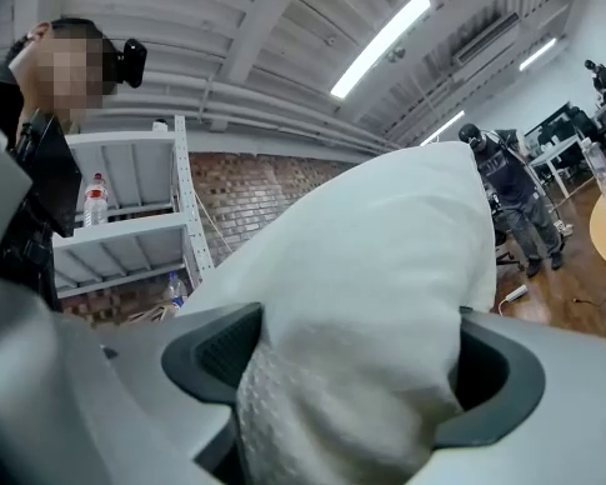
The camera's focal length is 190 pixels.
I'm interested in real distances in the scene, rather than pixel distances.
[request] Measure how far the spot at column 337, row 146 and the spot at column 213, row 218 are from each other.
[reply] roughly 7.9 ft
[request] For the log: distance between the spot at column 347, row 91 and the spot at column 352, row 144?
[reply] roughly 4.6 ft
[request] What's the range from the camera to the spot at column 327, row 158?
[reply] roughly 8.3 ft
[request] The spot at column 347, row 91 or the spot at column 352, row 144, which one's closer?
[reply] the spot at column 347, row 91
[request] As seen in the photo, which lies farther from the camera: the spot at column 213, row 218 or the spot at column 265, row 208?
[reply] the spot at column 265, row 208
[request] quick q: the spot at column 251, row 194 farther from cam than the spot at column 337, row 146? Return a boolean.
[reply] false
[request] How much distance lies between the spot at column 327, row 158 and the spot at column 251, row 194, point to point?
[reply] roughly 4.7 ft
